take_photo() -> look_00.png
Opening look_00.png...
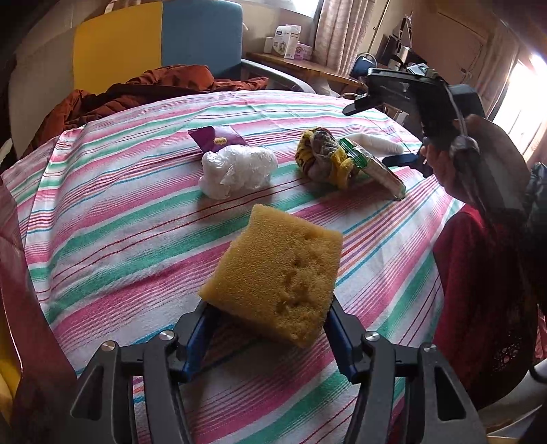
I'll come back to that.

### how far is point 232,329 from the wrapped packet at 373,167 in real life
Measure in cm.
20.5 centimeters

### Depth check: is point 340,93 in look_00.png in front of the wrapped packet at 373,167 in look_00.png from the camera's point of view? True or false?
false

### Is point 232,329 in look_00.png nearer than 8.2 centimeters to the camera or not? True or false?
false

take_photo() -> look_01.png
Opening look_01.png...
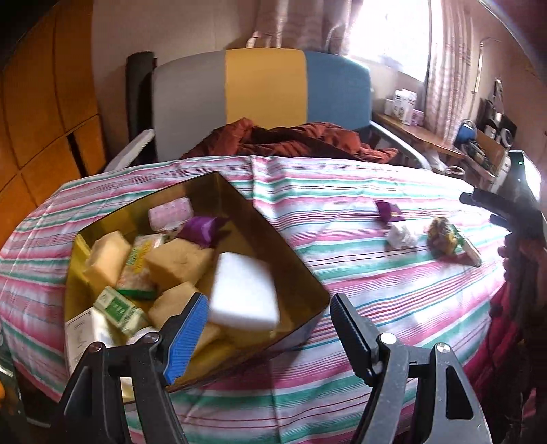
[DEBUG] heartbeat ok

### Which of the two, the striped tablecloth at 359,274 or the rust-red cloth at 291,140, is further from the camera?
the rust-red cloth

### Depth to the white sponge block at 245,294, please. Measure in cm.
18.2 centimeters

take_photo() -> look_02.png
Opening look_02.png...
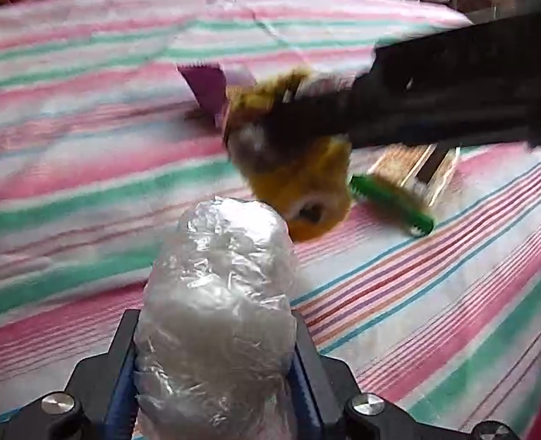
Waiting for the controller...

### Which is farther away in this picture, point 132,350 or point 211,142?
point 211,142

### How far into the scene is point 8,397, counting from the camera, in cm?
14.0 centimeters

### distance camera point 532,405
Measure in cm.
20.0 centimeters

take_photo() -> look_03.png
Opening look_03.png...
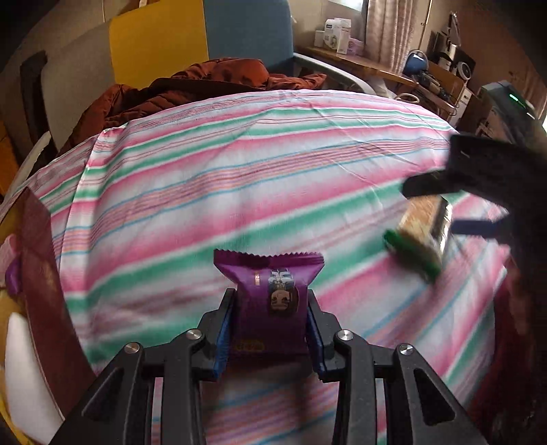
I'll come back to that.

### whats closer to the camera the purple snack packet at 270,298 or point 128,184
the purple snack packet at 270,298

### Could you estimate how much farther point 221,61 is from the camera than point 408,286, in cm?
23.2 centimeters

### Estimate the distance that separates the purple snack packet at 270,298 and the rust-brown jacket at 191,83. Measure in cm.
46.7 centimeters

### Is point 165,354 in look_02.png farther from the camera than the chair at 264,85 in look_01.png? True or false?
false

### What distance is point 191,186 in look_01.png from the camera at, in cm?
32.4 centimeters

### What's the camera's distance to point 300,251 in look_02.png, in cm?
23.5 centimeters

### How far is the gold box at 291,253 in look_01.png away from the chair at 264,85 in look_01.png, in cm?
91.7 centimeters

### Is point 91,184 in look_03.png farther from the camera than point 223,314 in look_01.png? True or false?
true

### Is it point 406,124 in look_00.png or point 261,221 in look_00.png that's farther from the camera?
point 406,124 in look_00.png

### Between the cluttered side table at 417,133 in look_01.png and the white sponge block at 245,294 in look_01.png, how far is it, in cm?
129.3 centimeters

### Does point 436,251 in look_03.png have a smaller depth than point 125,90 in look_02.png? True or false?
true

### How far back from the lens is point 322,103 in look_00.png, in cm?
43.0 centimeters

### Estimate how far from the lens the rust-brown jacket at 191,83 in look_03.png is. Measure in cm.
33.5 centimeters

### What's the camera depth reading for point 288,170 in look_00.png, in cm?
22.4 centimeters

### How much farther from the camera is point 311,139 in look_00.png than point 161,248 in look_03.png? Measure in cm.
5.5 centimeters

